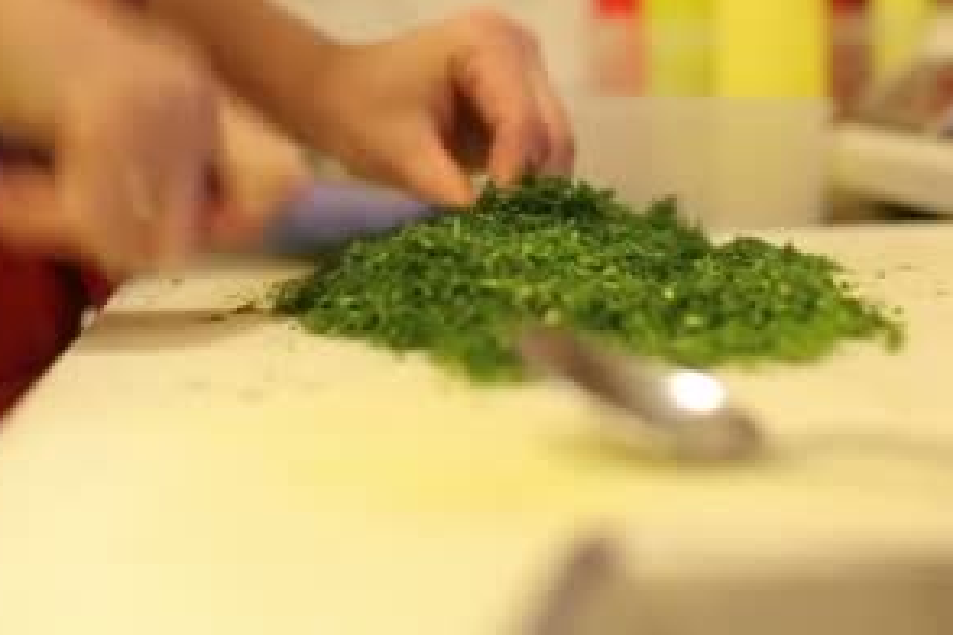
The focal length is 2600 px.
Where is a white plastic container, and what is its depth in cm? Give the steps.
Position in the image: (711, 157)
Opposite edges: (578, 137), (828, 173)
Apparent size = √((828 - 578)² + (173 - 137)²) = 253 px
Actual size ≈ 14.4 cm
Depth = focal length · actual size / apparent size = 2600 · 14.4 / 253 = 148.0 cm
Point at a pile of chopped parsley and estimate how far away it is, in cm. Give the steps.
Position in the image: (578, 289)
Opposite edges: (286, 283), (896, 315)
Apparent size = √((896 - 286)² + (315 - 283)²) = 611 px
Actual size ≈ 23.6 cm
Depth = focal length · actual size / apparent size = 2600 · 23.6 / 611 = 100.4 cm
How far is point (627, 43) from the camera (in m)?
1.820
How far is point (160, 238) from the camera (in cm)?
92.8
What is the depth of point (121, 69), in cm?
91.2
